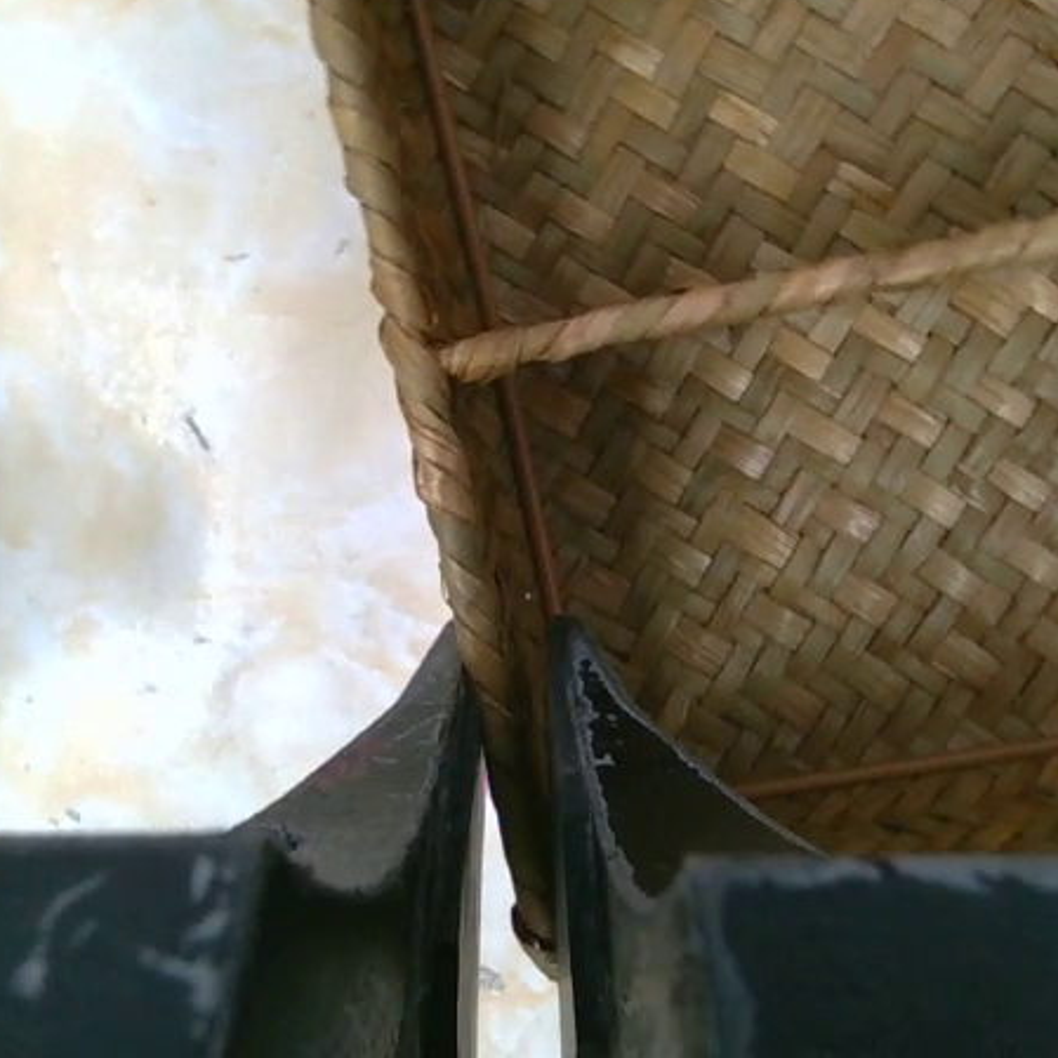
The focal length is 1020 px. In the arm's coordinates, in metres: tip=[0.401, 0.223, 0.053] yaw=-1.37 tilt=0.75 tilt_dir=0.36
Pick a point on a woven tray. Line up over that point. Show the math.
Woven tray: at (1033, 510)
Spot straight below the gripper: (556, 591)
Error right in the image ~ 0.079 m
Error up in the image ~ 0.017 m
Image right, in the arm's axes = (cos(yaw), sin(yaw)) = (cos(-1.37), sin(-1.37)) = (0.199, -0.980)
Image up, in the arm's axes = (-sin(yaw), cos(yaw)) = (0.980, 0.199)
Move = error right * image right + error up * image up = 0.079 * (0.199, -0.980) + 0.017 * (0.980, 0.199) = (0.032, -0.074) m
Target = tip + move = (0.401, 0.223) + (0.032, -0.074) = (0.433, 0.149) m
Length of the move = sqrt(0.032**2 + (-0.074)**2) = 0.081 m
Lined up before moving (within 0.02 m)? 0.081 >= 0.02, so no
